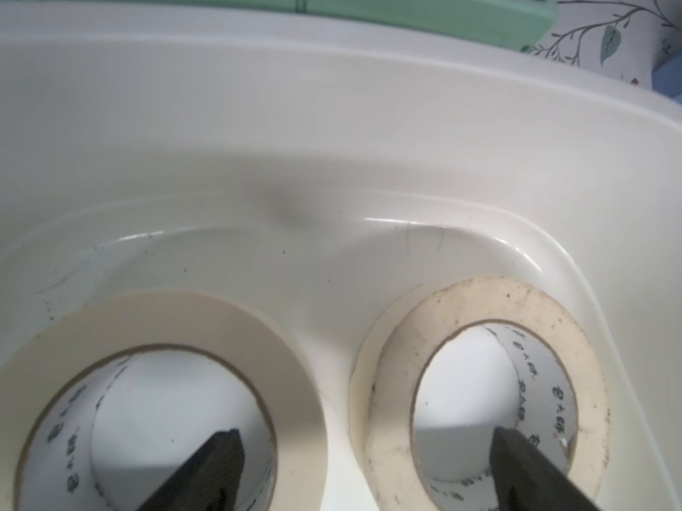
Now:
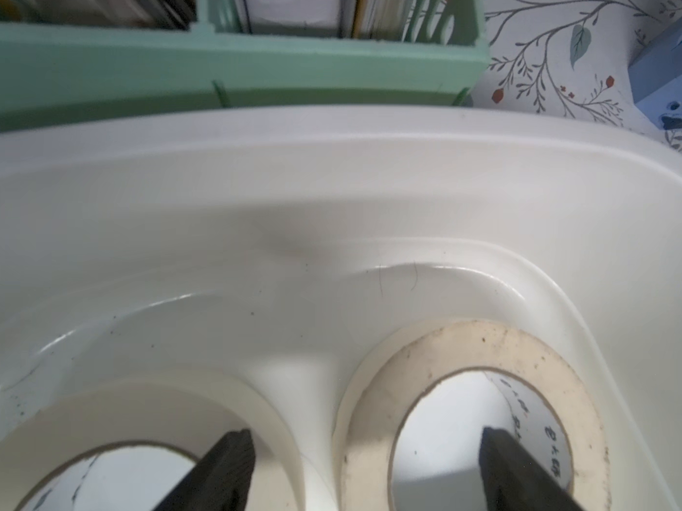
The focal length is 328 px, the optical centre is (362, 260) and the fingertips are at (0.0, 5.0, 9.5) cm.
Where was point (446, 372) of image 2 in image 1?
[472, 320]
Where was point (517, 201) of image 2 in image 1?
[556, 164]
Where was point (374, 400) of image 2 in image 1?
[404, 337]
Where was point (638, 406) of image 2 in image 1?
[638, 379]
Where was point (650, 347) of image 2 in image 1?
[656, 322]
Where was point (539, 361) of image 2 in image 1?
[556, 322]
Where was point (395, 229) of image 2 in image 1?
[430, 185]
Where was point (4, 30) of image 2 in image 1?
out of view
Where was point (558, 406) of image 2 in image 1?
[569, 365]
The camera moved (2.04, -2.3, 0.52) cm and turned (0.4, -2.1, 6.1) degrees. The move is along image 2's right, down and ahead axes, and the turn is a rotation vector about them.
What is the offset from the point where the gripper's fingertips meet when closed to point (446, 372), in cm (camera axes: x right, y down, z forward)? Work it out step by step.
Same point in image 1: (472, 320)
Lens distortion: small
With the camera's turn undone = (472, 320) rotated by (-0.4, 2.1, -6.1) degrees = (492, 310)
Disparity in y = 310 − 372 = -62 px
Pixels from centre = 310 − 260 = 50 px
Depth = (focal length × move down − pixels from centre × move ahead) ÷ disparity = (328 × (-2.3) − 50 × 0.52) ÷ (-62) = (-754.4 − 26) ÷ (-62) = -780.4 ÷ (-62) = 12.6 cm
Right of the camera ≈ 3.2 cm
Down from the camera ≈ 4.0 cm
From the fingertips = (right, down, depth) − fingertips = (3.2, 4.0, 12.6) − (0.0, 5.0, 9.5) = (3.2, -1.0, 3.1) cm
Would closing now pinch that exact spot? no
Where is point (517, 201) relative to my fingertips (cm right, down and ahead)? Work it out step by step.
Same point in image 1: (556, 164)
Lens distortion: small
With the camera's turn undone = (556, 164) rotated by (-0.4, 2.1, -6.1) degrees = (561, 143)
Disparity in y = 143 − 201 = -58 px
Pixels from centre = 143 − 260 = -117 px
Depth = (focal length × move down − pixels from centre × move ahead) ÷ disparity = (328 × (-2.3) − (-117) × 0.52) ÷ (-58) = (-754.4 − (-60.84)) ÷ (-58) = -693.56 ÷ (-58) = 12.0 cm
Right of the camera ≈ 5.7 cm
Down from the camera ≈ -2.0 cm
From the fingertips = (right, down, depth) − fingertips = (5.7, -2.0, 12.0) − (0.0, 5.0, 9.5) = (5.7, -7.0, 2.5) cm
Would closing now pinch that exact spot? no
